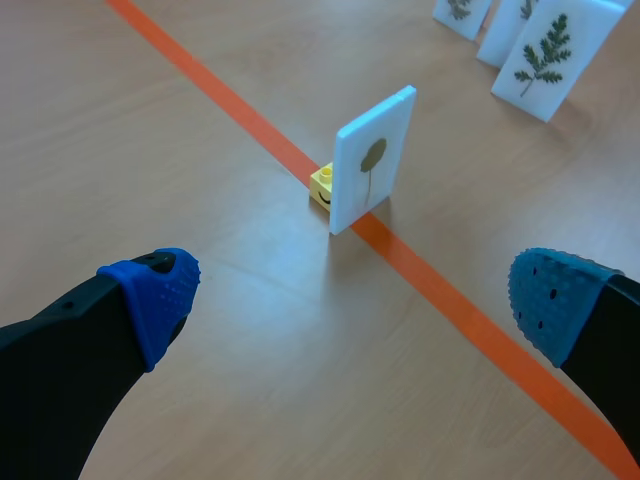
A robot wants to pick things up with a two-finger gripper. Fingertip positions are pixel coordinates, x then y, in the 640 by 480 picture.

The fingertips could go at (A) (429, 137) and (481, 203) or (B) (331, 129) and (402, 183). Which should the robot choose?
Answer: B

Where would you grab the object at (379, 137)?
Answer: [[317, 180], [417, 133]]

